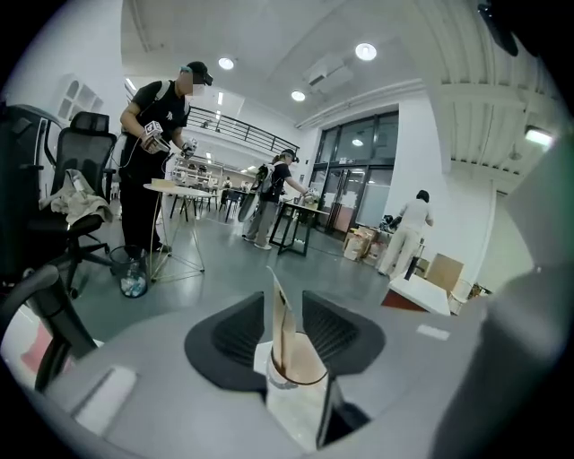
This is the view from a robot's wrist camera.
(1) How far into the scene is point column 364, row 134, counting from the camera, in cm? Leave out the unit.
Solution: 370
(2) Can you tell how much farther the camera is from point column 315, row 142 than from point column 279, row 159, in cm? Leave out the unit.
Solution: 344
(3) Depth comparison between point column 382, row 159 and point column 315, row 128: which is farther?
Solution: point column 315, row 128
(4) Point column 320, row 166 vs point column 223, row 254: is the first one nearer the camera?
Solution: No
